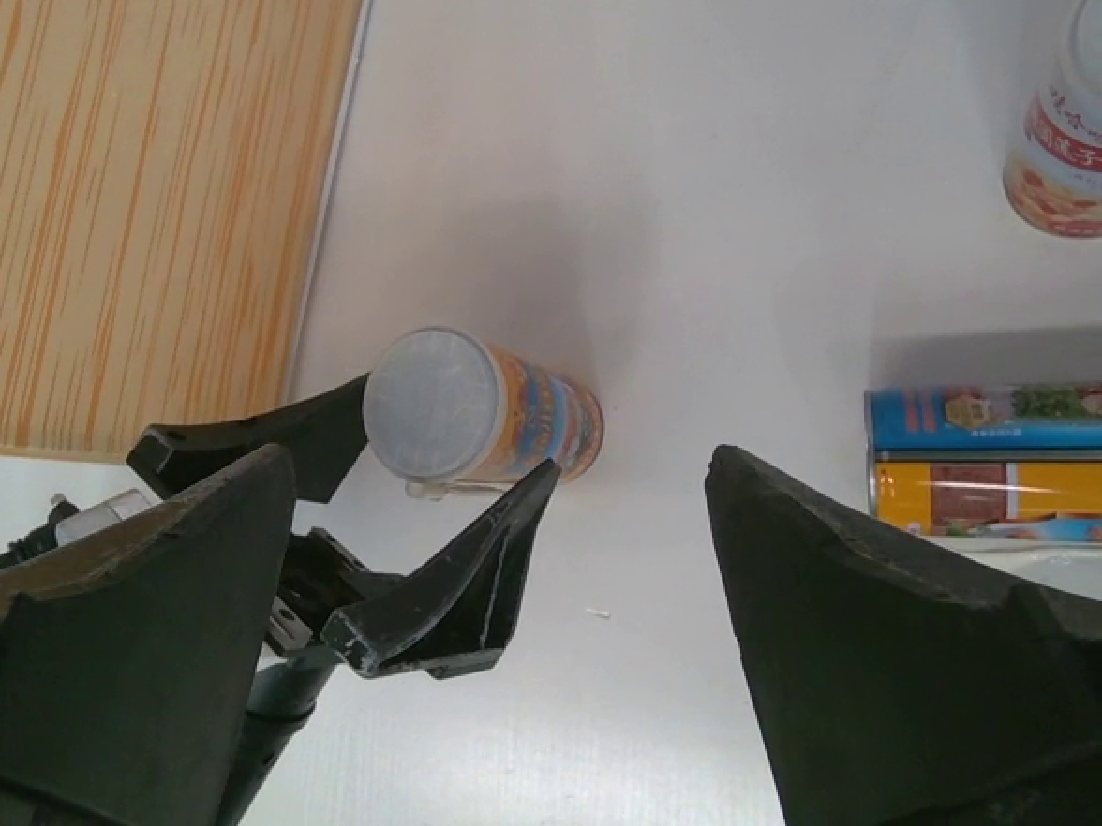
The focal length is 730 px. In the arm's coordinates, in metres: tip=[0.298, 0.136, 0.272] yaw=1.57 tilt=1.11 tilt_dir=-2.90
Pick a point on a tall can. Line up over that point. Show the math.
Tall can: pixel (1054, 162)
Going straight down, the gripper lands at: (716, 479)
Error right in the picture: about 0.147 m
Error up in the picture: about 0.122 m
Picture right, in the arm's axes = (cos(yaw), sin(yaw)) = (cos(1.57), sin(1.57)) = (0.001, 1.000)
Picture up, in the arm's axes = (-sin(yaw), cos(yaw)) = (-1.000, 0.001)
Move = error right * picture right + error up * picture up = 0.147 * (0.001, 1.000) + 0.122 * (-1.000, 0.001) = (-0.122, 0.147) m
Target = tip + move = (0.298, 0.136) + (-0.122, 0.147) = (0.176, 0.283) m
Length of the move = sqrt((-0.122)^2 + 0.147^2) = 0.191 m
Lined up before the move (within 0.02 m)? 0.191 >= 0.02, so no
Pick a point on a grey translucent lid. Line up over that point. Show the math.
Grey translucent lid: pixel (433, 386)
Going straight down, the gripper lands at: (716, 479)
Error right in the picture: about -0.089 m
Error up in the picture: about 0.037 m
Picture right, in the arm's axes = (cos(yaw), sin(yaw)) = (cos(1.57), sin(1.57)) = (0.001, 1.000)
Picture up, in the arm's axes = (-sin(yaw), cos(yaw)) = (-1.000, 0.001)
Move = error right * picture right + error up * picture up = -0.089 * (0.001, 1.000) + 0.037 * (-1.000, 0.001) = (-0.037, -0.089) m
Target = tip + move = (0.298, 0.136) + (-0.037, -0.089) = (0.261, 0.047) m
Length of the move = sqrt((-0.037)^2 + (-0.089)^2) = 0.096 m
Lined up before the move (within 0.02 m)? 0.096 >= 0.02, so no
